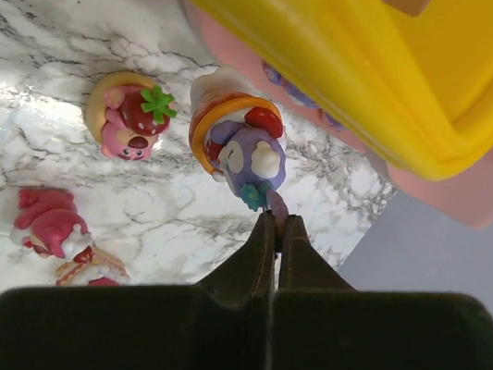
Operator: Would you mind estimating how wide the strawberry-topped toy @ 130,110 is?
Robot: 57mm
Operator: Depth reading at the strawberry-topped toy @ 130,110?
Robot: 233mm
